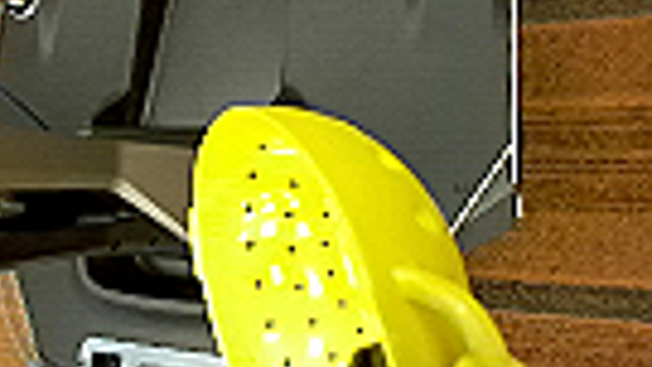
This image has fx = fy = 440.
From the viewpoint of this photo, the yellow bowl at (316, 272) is 20.0 cm away.
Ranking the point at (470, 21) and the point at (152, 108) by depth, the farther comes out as the point at (152, 108).
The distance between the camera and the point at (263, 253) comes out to 20.8 cm.
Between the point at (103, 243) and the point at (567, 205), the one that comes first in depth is the point at (103, 243).
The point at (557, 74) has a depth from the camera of 63.5 cm.
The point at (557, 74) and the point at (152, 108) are 57.6 cm apart.
